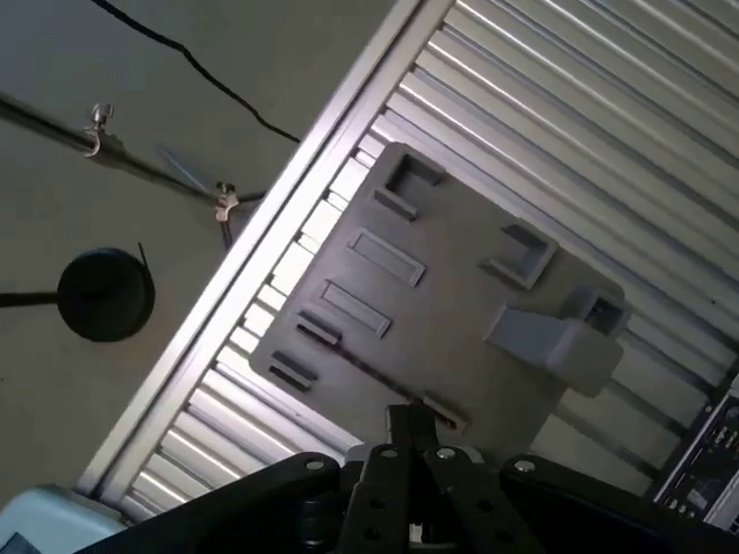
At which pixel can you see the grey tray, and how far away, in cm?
(463, 335), 34.7 cm

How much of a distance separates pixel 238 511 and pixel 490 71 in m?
0.357

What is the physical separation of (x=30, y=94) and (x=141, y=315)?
630 mm

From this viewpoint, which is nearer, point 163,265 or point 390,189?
point 390,189

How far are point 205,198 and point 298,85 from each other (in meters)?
0.545

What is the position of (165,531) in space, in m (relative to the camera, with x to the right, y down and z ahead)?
(-0.038, 0.047, 0.084)

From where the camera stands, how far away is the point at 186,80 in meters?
1.150

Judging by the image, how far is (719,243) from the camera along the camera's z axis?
0.353 m

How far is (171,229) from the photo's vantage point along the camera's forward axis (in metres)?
1.154

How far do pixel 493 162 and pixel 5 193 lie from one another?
1.305 m

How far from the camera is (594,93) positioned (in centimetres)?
35.5

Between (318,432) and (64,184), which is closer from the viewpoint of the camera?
(318,432)

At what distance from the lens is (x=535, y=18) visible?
356mm

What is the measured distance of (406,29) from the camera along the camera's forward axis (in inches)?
14.13

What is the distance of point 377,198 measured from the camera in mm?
337

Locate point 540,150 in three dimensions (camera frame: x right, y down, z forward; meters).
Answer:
(0.133, -0.098, 0.356)

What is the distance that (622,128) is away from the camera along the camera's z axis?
0.354 metres
